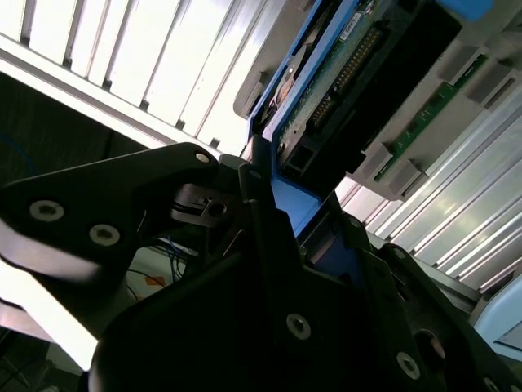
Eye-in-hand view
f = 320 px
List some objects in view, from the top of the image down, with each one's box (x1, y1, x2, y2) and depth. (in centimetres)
- green circuit board: [374, 55, 487, 181], 28.0 cm
- light blue plastic object: [272, 176, 321, 236], 13.2 cm
- light blue plastic object: [474, 275, 522, 361], 39.0 cm

